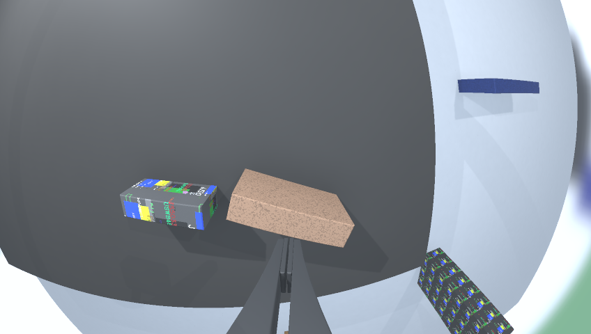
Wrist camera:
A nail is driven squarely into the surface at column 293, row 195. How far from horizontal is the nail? ~0 degrees
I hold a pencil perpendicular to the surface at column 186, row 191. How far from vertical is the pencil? ~90 degrees
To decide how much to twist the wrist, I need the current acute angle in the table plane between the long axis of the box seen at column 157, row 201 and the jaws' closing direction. ~6 degrees
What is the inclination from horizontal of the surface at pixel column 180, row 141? ~0 degrees
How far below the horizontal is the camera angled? ~74 degrees
